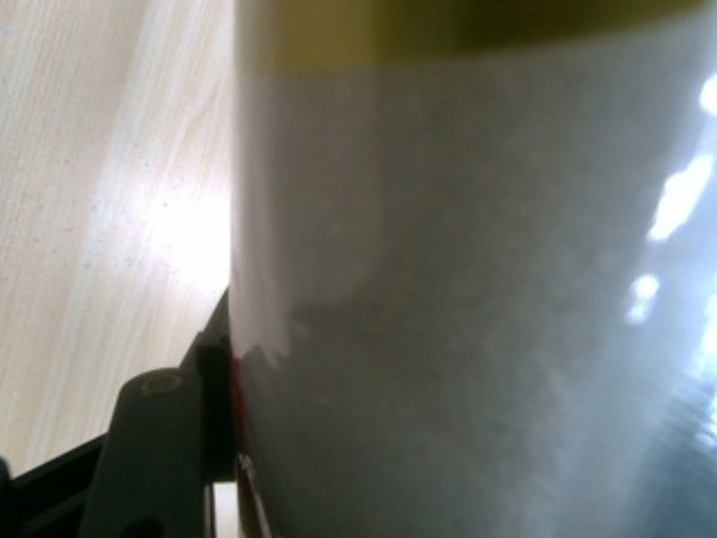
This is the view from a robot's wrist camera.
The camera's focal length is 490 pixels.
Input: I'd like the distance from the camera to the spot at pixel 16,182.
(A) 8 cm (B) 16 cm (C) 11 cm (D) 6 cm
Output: B
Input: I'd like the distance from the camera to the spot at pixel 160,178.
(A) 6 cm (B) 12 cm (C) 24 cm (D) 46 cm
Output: C
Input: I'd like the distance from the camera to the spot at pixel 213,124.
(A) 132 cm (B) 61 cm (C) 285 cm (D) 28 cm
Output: D
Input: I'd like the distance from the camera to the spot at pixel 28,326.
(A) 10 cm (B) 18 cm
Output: B
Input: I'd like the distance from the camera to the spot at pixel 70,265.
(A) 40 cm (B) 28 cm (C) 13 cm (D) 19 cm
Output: D
